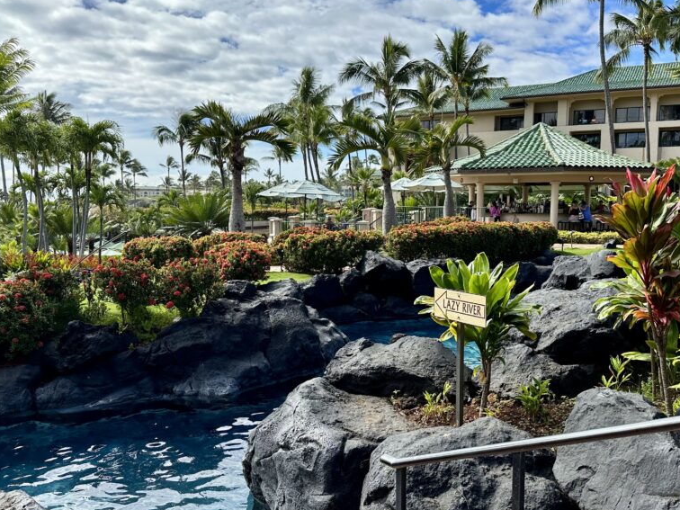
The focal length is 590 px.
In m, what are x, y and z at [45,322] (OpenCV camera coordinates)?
(-5.14, 1.18, 10.66)

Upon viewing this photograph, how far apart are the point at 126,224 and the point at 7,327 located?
83.2 ft

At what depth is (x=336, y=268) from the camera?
684 inches

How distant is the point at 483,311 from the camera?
457 cm

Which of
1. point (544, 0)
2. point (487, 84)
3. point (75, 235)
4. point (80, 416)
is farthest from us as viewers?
point (487, 84)

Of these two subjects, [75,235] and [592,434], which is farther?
[75,235]

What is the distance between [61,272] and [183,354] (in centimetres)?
292

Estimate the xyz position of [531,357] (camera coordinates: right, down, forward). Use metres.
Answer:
(2.06, 1.10, 6.26)

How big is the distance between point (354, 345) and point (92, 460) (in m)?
4.01

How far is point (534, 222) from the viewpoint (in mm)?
22152

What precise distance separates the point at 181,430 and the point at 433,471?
19.8 feet

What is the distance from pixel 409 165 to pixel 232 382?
35.5 metres

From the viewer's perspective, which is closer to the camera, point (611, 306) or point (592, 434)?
point (592, 434)

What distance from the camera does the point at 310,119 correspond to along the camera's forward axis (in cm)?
4269

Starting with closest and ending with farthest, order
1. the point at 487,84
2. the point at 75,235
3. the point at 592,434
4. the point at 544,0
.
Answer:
1. the point at 592,434
2. the point at 75,235
3. the point at 544,0
4. the point at 487,84

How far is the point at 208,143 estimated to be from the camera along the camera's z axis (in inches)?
1039

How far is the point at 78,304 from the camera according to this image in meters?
11.6

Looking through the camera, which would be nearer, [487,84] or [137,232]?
[137,232]

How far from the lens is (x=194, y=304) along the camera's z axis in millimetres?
12090

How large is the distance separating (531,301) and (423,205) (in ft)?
92.7

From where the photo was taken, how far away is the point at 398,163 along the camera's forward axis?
22912mm

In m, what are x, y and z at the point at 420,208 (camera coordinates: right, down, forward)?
(4.02, -2.32, 29.13)

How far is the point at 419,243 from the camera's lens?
1817 cm
